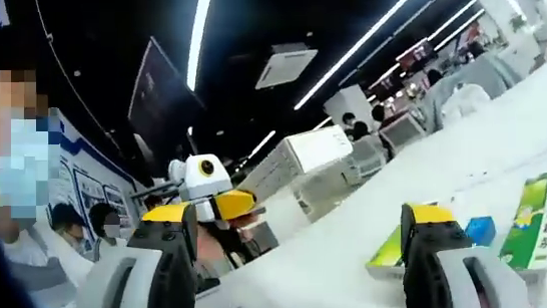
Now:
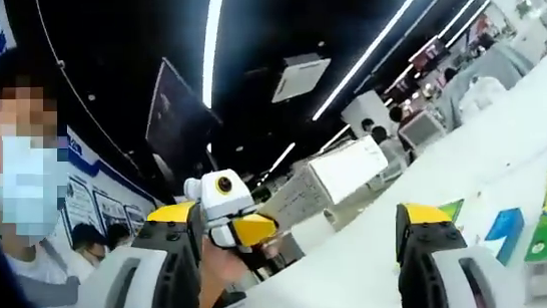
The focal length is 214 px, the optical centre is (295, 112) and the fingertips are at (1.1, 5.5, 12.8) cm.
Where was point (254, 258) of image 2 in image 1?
[230, 240]
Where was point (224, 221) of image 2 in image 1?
[206, 198]
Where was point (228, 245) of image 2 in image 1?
[208, 220]
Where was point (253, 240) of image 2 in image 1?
[232, 214]
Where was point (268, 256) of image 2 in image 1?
[243, 240]
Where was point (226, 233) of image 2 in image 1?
[208, 208]
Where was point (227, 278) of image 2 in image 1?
[201, 257]
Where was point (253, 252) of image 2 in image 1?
[230, 229]
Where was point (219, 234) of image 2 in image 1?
[201, 209]
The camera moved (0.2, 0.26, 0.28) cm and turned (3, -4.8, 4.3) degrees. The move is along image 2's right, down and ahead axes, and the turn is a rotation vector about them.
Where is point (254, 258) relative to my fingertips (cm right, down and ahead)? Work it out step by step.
Same point in image 1: (230, 240)
Lens distortion: too large to triangulate
Estimated depth ≈ 22.8 cm
Right of the camera ≈ -5.3 cm
Down from the camera ≈ 19.0 cm
From the fingertips = (right, down, depth) − fingertips = (-5.3, 19.0, 22.8) − (1.1, 5.5, 12.8) = (-6.4, 13.5, 10.0) cm
Would the fingertips close on that exact spot? no
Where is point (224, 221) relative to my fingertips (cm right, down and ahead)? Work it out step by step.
Same point in image 1: (206, 198)
Lens distortion: too large to triangulate
Estimated depth ≈ 23.5 cm
Right of the camera ≈ -8.9 cm
Down from the camera ≈ 13.7 cm
From the fingertips = (right, down, depth) − fingertips = (-8.9, 13.7, 23.5) − (1.1, 5.5, 12.8) = (-10.0, 8.2, 10.7) cm
Would the fingertips close on that exact spot? no
